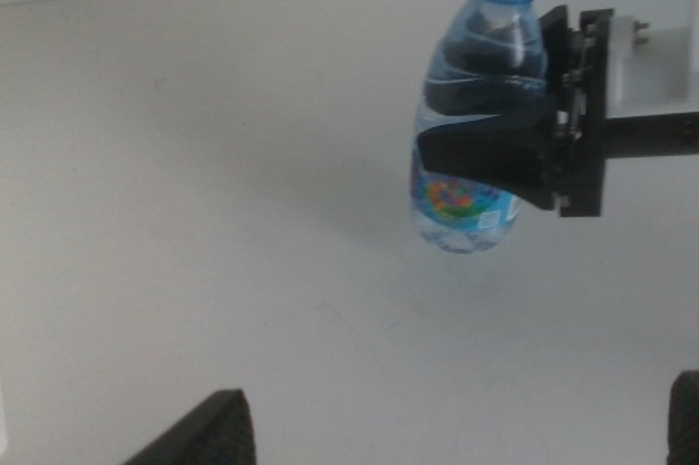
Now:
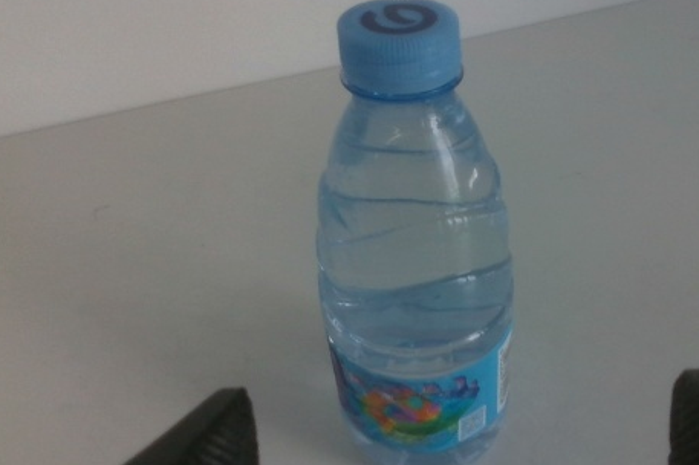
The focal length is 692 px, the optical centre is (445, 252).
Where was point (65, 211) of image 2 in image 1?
[128, 80]
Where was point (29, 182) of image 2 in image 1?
[94, 48]
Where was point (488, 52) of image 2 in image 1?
out of view
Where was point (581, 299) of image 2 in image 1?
hidden
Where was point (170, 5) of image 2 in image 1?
out of view
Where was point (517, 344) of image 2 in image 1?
hidden
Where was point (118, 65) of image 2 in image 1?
out of view
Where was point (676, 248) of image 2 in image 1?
hidden
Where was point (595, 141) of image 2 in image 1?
hidden
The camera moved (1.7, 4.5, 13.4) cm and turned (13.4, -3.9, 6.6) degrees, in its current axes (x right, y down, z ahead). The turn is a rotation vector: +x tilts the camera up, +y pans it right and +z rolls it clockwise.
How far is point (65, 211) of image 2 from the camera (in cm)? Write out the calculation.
Same point in image 1: (128, 80)
Lens distortion: small
Corrected for the turn = (128, 80) rotated by (-13.4, 3.9, -6.6) degrees = (182, 280)
Disparity in x = 182 - 65 = 117 px
Pixels from centre = 182 - 445 = -263 px
Depth = (focal length * move right - pixels from centre * move ahead) / disparity = (692 * 1.7 - (-263) * 13.4) / 117 = (1176.4 - (-3524.2)) / 117 = 4700.6 / 117 = 40.2 cm
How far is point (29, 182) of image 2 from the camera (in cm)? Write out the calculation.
Same point in image 1: (94, 48)
Lens distortion: small
Corrected for the turn = (94, 48) rotated by (-13.4, 3.9, -6.6) degrees = (151, 255)
Disparity in x = 151 - 29 = 122 px
Pixels from centre = 151 - 445 = -294 px
Depth = (focal length * move right - pixels from centre * move ahead) / disparity = (692 * 1.7 - (-294) * 13.4) / 122 = (1176.4 - (-3939.6)) / 122 = 5116 / 122 = 41.9 cm
